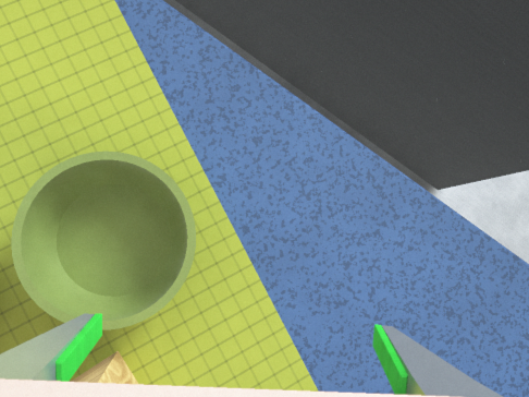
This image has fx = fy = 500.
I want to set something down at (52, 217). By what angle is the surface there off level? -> ~61°
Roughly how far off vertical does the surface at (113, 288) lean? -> ~90°
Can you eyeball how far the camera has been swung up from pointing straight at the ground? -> ~10°
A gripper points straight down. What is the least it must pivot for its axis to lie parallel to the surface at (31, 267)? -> ~5°
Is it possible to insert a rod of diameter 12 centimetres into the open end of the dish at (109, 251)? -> No
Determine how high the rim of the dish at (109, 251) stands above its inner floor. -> ~3 centimetres
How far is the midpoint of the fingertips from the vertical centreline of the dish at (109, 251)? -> ~6 centimetres
